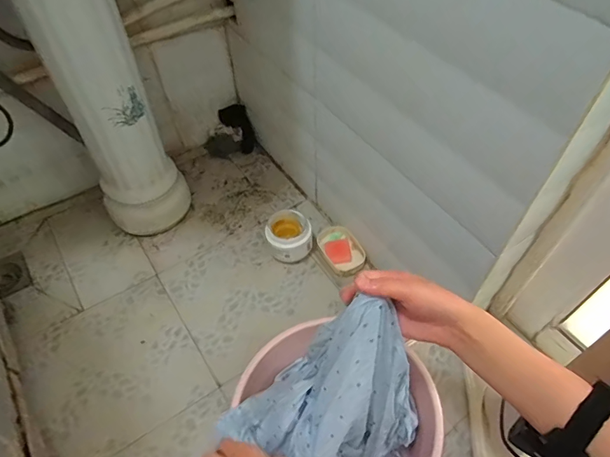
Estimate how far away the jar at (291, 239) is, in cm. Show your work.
Endpoints: (288, 209), (288, 263)
Physical size ≈ 12.2 cm
Size in the image = 263 − 209 = 54 px
Focal length ≈ 400 px
Distance = focal length × physical size / size in the image = 400 × 12.2 / 54 = 90.4 cm
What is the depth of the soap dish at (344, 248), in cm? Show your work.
Endpoints: (324, 228), (355, 273)
Physical size ≈ 12.5 cm
Size in the image = √((355 − 324)² + (273 − 228)²) = 55 px
Distance = focal length × physical size / size in the image = 400 × 12.5 / 55 = 90.9 cm
